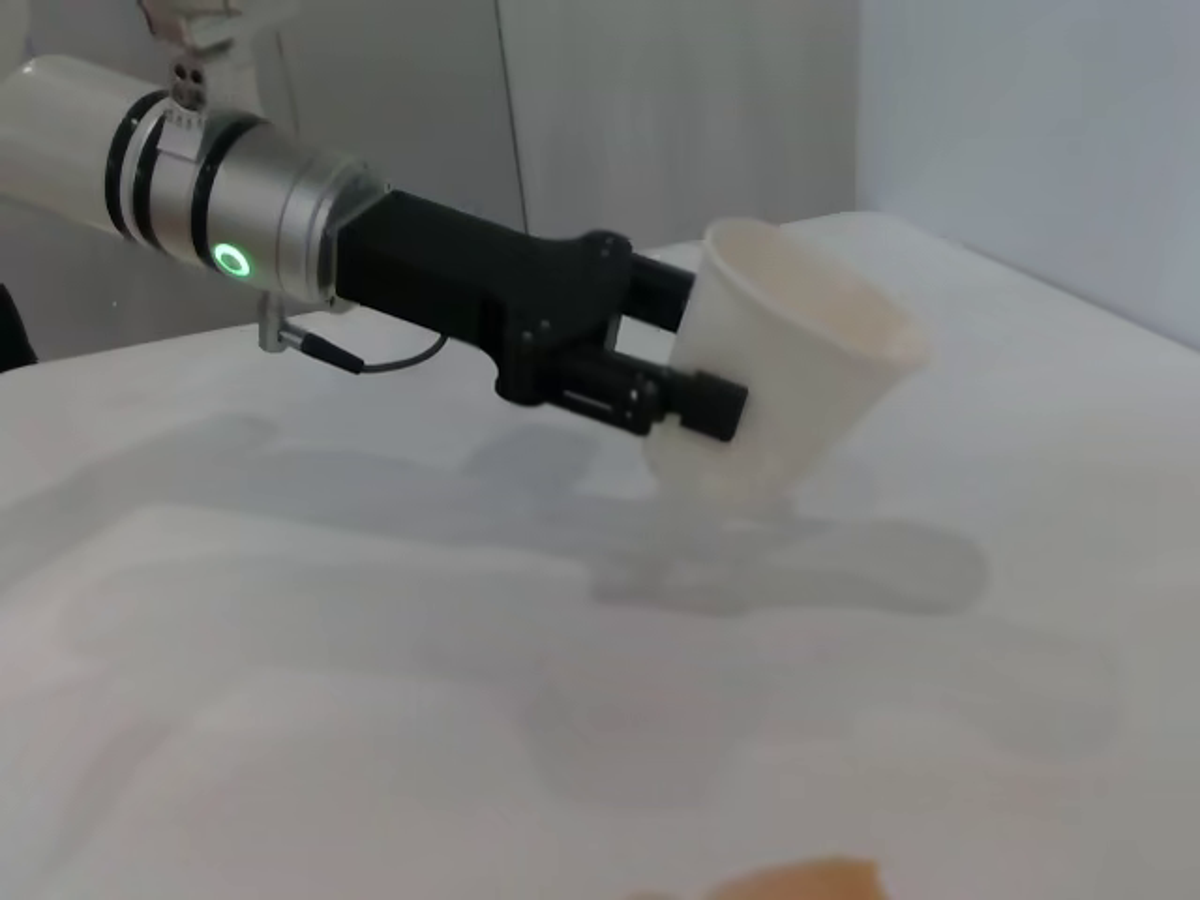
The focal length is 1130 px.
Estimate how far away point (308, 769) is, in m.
0.35
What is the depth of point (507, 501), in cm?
49.1
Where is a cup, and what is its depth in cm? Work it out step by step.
Location: (784, 319)
Edge pixels: (676, 346), (874, 404)
Apparent size = √((874 − 676)² + (404 − 346)²) = 206 px
Physical size ≈ 6.6 cm
Depth = focal length × physical size / apparent size = 1130 × 6.6 / 206 = 36.2 cm
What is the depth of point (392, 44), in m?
1.77
